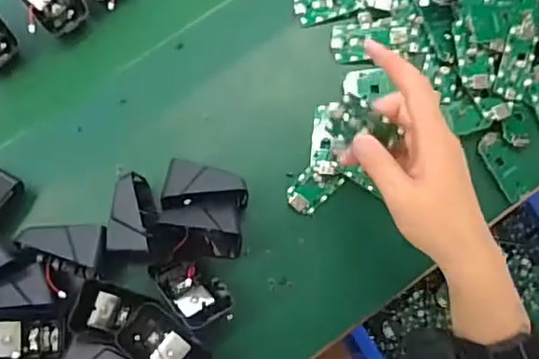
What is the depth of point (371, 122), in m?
0.390
